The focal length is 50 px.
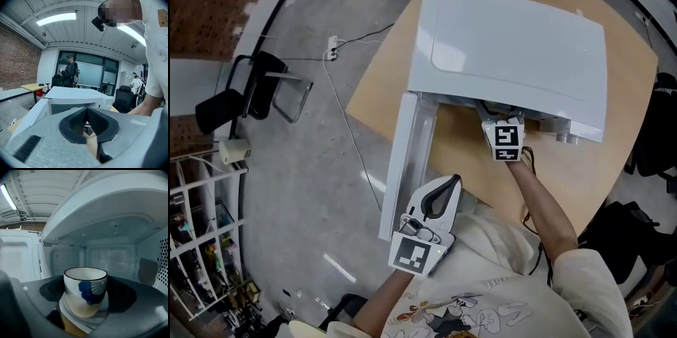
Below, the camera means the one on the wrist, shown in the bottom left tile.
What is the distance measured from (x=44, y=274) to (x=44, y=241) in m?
0.123

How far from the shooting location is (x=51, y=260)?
176 millimetres

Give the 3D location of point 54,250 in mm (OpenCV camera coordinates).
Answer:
(-120, -15, 188)

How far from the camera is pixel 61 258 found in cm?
21.6

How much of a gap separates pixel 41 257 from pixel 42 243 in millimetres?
50

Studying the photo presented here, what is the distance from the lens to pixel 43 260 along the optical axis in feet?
0.500

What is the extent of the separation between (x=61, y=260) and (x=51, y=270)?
0.065 metres

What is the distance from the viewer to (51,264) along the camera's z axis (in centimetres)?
17.5

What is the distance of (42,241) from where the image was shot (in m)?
0.146

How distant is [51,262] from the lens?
179 mm

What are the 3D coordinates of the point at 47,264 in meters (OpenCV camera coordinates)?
(-0.139, 0.039, 0.162)

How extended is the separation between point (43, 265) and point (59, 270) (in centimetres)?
7.5

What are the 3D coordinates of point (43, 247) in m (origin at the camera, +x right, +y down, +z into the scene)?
(-0.145, -0.021, 0.151)

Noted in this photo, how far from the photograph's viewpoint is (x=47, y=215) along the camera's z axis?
1847 millimetres

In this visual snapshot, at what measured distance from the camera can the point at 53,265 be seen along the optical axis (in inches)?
7.26

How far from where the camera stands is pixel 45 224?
6.434 feet
